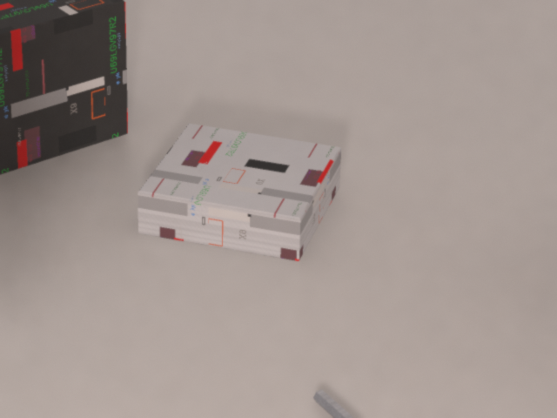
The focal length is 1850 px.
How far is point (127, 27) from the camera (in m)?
1.130
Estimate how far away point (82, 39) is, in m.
0.961
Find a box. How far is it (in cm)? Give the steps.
Pixel: (240, 192)
Edge pixels: (150, 176), (328, 205)
Apparent size = √((328 − 150)² + (205 − 176)²) = 180 px
True size ≈ 9.1 cm
Distance from the camera = focal length × true size / apparent size = 1850 × 9.1 / 180 = 93.5 cm
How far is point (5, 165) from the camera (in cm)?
96.4
